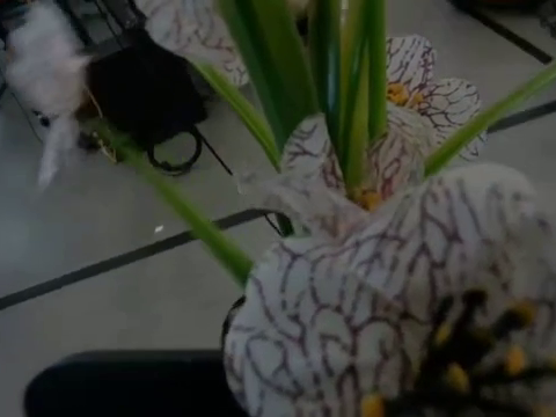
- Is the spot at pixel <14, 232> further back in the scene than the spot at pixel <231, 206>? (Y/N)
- Y.
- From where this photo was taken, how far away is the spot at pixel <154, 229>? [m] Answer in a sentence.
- The distance from the camera to the spot at pixel <154, 229> is 1.89 metres.
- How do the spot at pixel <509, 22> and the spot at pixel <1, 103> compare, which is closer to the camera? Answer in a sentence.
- In the comparison between the spot at pixel <509, 22> and the spot at pixel <1, 103>, the closer to the camera is the spot at pixel <509, 22>.
